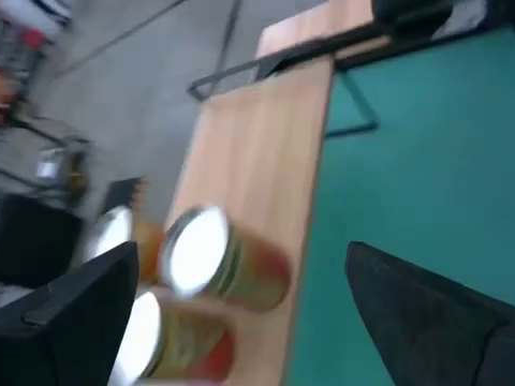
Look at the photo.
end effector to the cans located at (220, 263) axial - 0.113m
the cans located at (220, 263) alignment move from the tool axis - left: 0.005m, down: 0.070m
